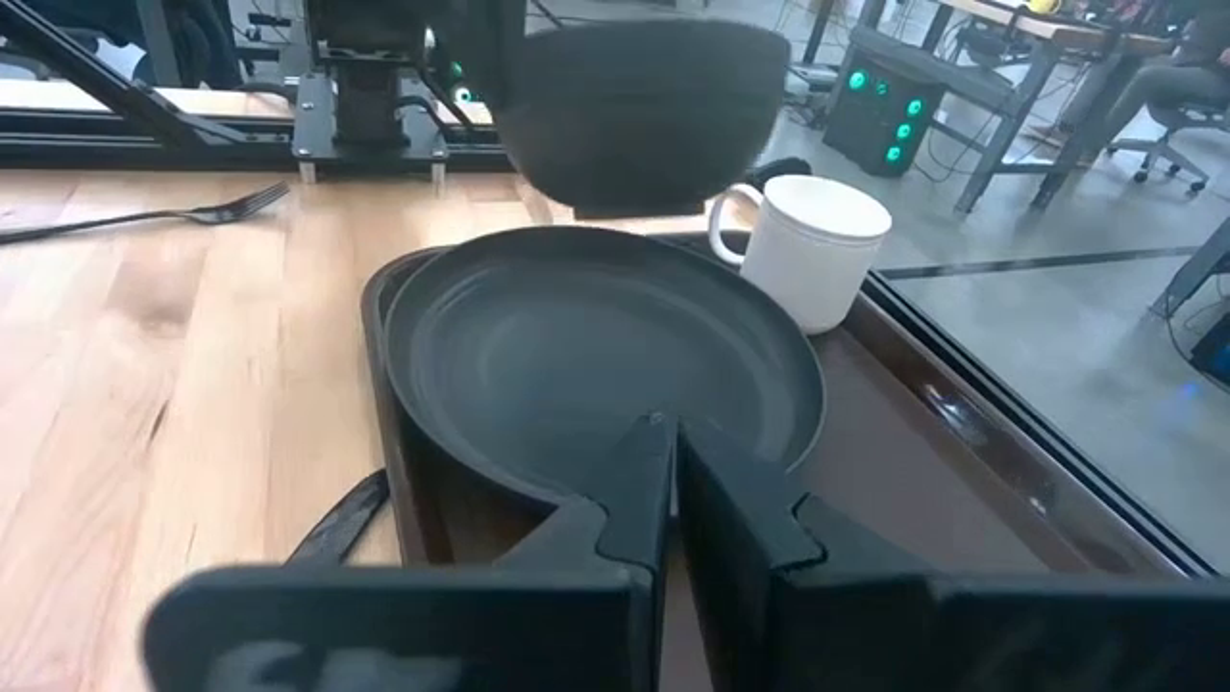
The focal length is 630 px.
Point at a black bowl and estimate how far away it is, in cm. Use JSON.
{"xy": [635, 114], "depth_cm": 26.8}
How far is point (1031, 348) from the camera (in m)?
2.017
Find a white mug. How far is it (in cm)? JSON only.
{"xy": [821, 222], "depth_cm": 40.0}
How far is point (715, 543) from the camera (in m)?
0.081
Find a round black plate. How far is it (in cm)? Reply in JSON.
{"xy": [565, 329], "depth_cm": 41.6}
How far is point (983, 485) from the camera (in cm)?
36.6
